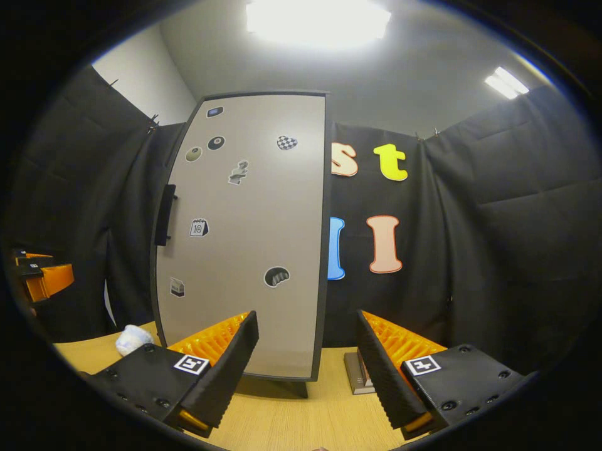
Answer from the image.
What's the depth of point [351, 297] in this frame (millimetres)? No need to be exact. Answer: 934
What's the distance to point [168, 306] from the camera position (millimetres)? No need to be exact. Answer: 342
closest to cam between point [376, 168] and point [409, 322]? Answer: point [409, 322]
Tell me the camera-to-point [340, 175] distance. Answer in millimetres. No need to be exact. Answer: 1006
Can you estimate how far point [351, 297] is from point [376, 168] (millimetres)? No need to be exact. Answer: 792
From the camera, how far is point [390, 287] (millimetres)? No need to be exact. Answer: 877
